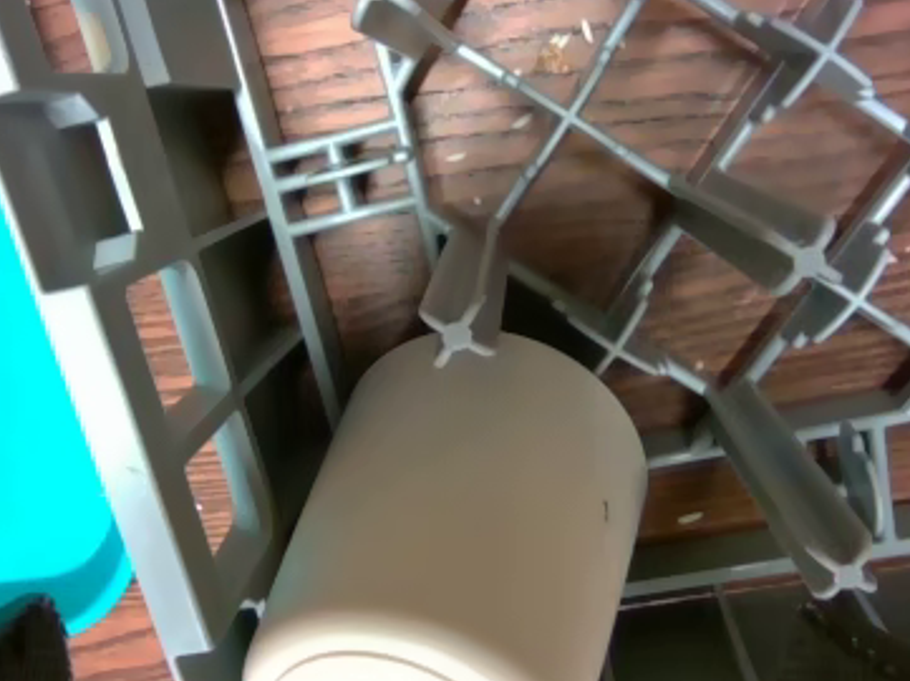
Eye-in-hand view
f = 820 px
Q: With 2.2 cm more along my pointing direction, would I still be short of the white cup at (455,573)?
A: yep
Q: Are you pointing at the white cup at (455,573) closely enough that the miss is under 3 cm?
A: yep
